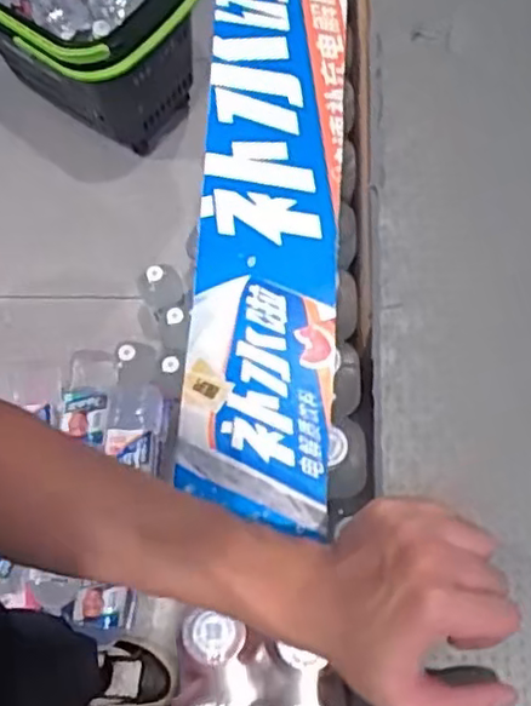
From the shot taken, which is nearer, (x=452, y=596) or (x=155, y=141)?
(x=452, y=596)

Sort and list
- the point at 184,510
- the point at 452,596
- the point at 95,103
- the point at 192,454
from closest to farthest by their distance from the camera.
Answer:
the point at 452,596 → the point at 184,510 → the point at 192,454 → the point at 95,103

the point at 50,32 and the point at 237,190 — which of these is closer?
the point at 237,190

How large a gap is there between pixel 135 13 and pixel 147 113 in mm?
297

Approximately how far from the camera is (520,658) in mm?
419

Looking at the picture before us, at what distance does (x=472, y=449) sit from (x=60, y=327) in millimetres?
1279

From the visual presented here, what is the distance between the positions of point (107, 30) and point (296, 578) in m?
1.150

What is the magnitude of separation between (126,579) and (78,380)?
2.957 ft

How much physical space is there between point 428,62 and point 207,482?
33.2 cm

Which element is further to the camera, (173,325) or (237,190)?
(173,325)

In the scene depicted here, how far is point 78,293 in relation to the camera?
5.350ft

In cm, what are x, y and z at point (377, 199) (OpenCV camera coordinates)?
(7.4, -10.2, 51.1)

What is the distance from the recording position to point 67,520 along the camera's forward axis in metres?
0.444

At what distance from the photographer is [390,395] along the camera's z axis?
0.468m

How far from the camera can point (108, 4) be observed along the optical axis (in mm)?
1293

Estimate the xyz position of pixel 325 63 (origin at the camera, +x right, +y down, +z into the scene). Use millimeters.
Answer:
(50, -239, 639)

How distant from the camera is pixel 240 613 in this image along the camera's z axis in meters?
0.440

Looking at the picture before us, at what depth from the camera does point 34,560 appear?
0.458m

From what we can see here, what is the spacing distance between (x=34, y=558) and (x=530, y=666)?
28.4 cm

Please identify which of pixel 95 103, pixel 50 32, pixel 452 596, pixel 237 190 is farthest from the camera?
pixel 95 103

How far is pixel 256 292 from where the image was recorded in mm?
585

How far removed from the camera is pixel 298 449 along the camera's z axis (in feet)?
1.811

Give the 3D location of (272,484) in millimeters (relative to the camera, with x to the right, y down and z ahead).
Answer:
(5, 92, 544)
